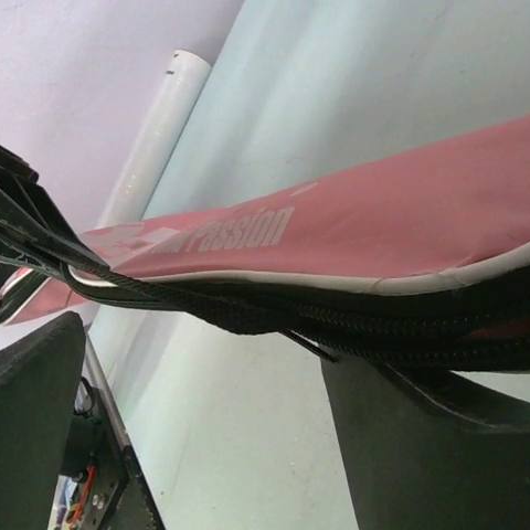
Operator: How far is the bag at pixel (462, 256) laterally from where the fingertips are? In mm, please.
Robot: right: 51 millimetres
